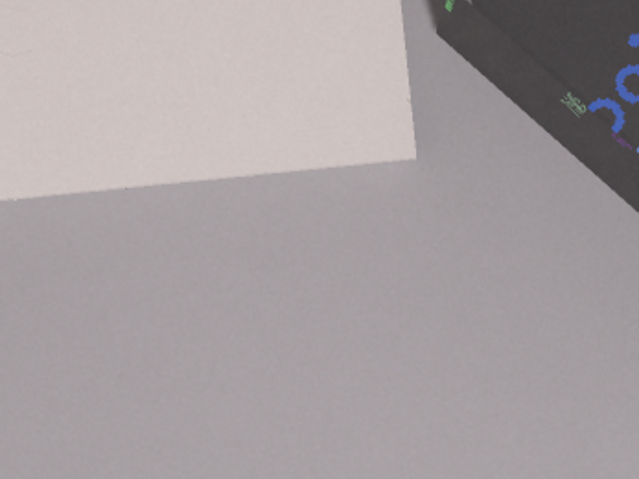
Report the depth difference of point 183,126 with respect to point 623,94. 6.1 centimeters, approximately.
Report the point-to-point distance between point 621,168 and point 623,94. Looks like 3.3 centimeters.
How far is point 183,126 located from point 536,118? Roughly 6.4 centimeters in a straight line.
